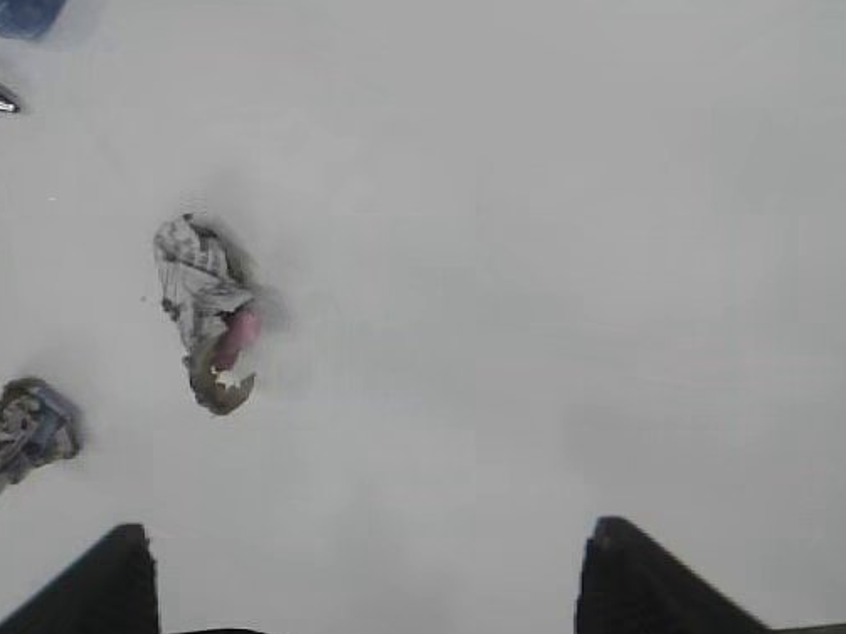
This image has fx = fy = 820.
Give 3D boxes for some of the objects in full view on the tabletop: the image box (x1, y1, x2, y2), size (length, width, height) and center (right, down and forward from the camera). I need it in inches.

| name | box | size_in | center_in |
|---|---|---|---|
| crumpled foil wrapper | [153, 215, 261, 415] | [2.6, 1.4, 1.2] | [-3.0, -0.1, 11.2] |

